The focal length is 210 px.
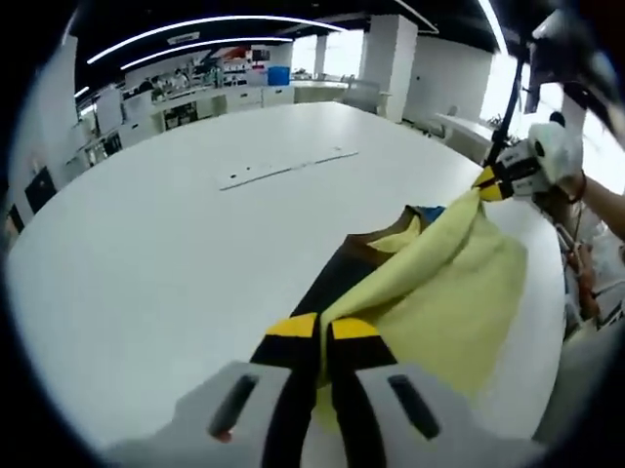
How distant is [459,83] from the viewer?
2748 millimetres

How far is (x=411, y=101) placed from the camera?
3862mm

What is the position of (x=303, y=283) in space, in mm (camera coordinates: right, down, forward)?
(-17, 50, 191)

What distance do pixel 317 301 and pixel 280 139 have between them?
0.413 metres

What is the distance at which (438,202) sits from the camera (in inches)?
12.63

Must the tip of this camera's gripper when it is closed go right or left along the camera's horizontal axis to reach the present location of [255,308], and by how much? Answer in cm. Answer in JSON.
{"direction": "left", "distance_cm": 5.5}

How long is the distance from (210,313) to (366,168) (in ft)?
1.159

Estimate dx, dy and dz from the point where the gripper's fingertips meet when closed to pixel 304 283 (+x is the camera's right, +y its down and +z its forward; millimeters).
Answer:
(-13, 0, 67)

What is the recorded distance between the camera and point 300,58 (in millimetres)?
4605

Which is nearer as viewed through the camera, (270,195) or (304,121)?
(270,195)

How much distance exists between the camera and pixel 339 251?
0.218 m

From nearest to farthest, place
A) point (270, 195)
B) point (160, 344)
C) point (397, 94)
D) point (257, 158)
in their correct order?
point (160, 344) < point (270, 195) < point (257, 158) < point (397, 94)

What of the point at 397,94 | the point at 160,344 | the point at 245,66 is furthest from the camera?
the point at 245,66

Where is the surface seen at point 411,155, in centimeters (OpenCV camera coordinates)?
(23.6, -19.4, 47.5)

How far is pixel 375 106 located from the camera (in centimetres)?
223.7

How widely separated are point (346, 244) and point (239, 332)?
0.463 ft

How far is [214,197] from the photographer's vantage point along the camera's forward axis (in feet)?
0.912

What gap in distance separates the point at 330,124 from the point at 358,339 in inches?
25.38

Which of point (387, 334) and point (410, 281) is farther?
point (410, 281)

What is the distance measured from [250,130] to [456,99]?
4681mm

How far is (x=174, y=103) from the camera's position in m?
1.468

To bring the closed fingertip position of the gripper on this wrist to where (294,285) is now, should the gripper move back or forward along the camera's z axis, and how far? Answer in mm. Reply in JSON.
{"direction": "forward", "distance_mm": 64}

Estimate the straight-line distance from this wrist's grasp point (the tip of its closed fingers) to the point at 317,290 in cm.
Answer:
5.9

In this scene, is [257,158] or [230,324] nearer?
[230,324]

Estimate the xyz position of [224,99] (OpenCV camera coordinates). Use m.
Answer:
(-1.009, -1.363, 1.668)

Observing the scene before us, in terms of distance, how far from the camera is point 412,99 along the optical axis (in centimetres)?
382.3

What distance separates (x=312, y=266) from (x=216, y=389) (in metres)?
0.163
